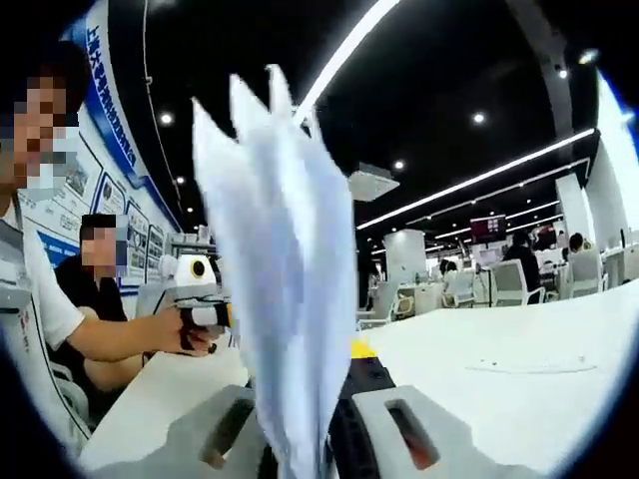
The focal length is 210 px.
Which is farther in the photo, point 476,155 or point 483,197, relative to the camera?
point 483,197

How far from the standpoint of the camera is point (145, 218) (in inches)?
97.91

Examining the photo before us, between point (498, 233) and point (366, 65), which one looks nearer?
point (366, 65)

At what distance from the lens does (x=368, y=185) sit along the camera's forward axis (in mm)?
3403

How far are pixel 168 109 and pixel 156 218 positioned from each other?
2110 millimetres

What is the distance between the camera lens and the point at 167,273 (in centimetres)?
24.6

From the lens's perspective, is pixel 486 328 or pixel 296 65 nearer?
pixel 486 328

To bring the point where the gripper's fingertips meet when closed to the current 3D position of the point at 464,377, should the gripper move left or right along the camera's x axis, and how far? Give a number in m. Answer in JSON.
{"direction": "right", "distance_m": 0.238}

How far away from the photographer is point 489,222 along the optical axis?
213.2 centimetres

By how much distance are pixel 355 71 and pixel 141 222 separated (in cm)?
351.3

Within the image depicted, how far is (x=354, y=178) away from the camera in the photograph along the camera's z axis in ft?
10.44

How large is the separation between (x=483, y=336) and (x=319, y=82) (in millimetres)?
2058

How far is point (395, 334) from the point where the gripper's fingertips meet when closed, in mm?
599

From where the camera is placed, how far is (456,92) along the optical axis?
5.498 feet

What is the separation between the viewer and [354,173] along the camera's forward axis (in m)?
3.05

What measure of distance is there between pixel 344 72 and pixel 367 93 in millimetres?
415

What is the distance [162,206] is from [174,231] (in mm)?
1309

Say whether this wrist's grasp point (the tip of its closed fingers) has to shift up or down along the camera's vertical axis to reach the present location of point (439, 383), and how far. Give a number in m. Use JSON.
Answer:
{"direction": "down", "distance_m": 0.181}

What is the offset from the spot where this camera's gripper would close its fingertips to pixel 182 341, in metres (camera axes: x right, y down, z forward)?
(-0.222, 0.097, 0.117)

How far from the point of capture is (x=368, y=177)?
3.14 m

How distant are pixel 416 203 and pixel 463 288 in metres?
2.33

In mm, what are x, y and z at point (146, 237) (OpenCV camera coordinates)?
(-2837, -84, 2572)

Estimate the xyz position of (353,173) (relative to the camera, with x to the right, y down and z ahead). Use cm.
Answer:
(52.2, -105.5, 306.1)

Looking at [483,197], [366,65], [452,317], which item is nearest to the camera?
[452,317]

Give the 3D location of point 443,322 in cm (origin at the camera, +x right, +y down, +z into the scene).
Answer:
(46.8, 30.5, 65.2)

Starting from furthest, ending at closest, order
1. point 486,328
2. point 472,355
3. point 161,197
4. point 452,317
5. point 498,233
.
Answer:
point 161,197 > point 498,233 > point 452,317 > point 486,328 > point 472,355

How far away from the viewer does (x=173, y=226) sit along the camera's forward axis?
14.005 ft
